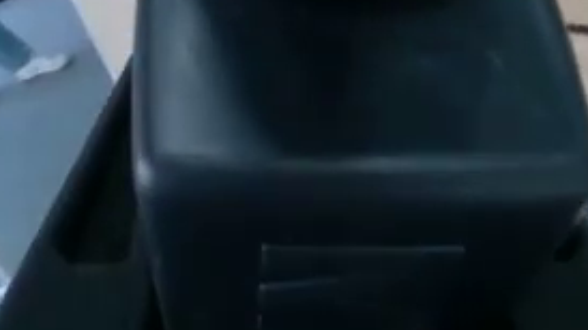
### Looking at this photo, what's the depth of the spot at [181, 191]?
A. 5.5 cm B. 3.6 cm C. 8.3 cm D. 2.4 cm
A

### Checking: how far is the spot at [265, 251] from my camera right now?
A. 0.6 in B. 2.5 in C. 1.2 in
B

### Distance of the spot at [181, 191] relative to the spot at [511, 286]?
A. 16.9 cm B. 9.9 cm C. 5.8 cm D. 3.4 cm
D

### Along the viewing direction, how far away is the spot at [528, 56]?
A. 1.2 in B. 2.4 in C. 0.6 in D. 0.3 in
B

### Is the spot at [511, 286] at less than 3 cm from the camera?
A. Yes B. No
B

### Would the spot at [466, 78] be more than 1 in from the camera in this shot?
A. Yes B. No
A

